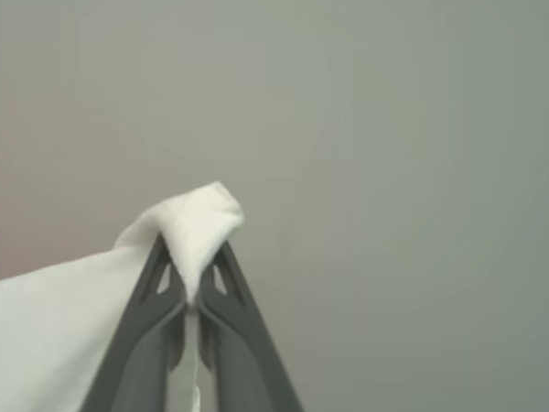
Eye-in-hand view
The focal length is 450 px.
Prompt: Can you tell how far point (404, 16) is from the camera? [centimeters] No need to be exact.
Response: 29

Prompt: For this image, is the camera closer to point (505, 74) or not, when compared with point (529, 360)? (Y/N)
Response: Y.

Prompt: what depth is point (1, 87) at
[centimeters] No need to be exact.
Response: 27

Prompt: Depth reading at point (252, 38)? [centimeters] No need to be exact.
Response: 28

